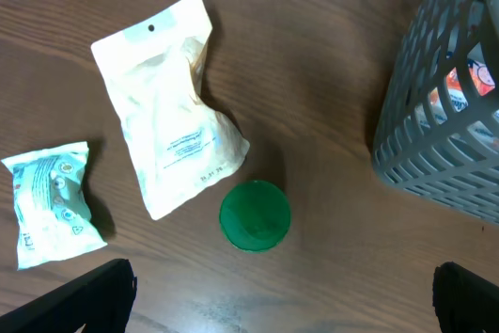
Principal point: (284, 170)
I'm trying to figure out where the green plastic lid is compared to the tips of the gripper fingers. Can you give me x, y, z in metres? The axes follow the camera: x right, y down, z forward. (-0.026, 0.001, 0.182)
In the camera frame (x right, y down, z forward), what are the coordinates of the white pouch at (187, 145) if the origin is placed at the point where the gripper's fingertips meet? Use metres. (-0.104, -0.060, 0.233)
